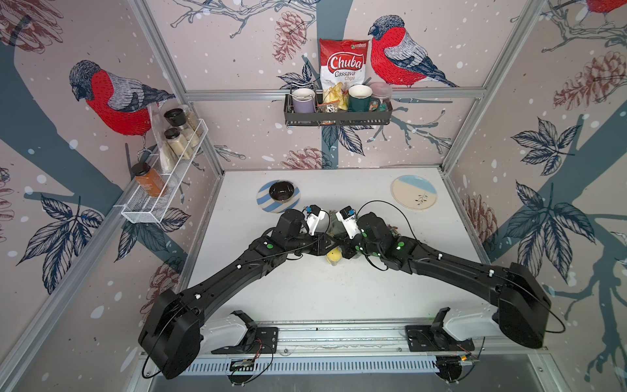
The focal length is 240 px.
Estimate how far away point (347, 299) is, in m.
0.826
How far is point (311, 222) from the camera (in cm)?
72.3
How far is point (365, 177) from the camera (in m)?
1.200
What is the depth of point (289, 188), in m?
1.074
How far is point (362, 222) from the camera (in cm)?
63.3
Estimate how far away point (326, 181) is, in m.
1.182
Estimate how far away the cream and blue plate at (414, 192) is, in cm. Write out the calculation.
Actual size ≈ 21.9 cm
Endpoints: (391, 192), (436, 192)
Size in pixels = 436 − 391 = 45 px
Distance = focal length × actual size ÷ size in pixels = 240 × 21.9 ÷ 45 = 116.8 cm
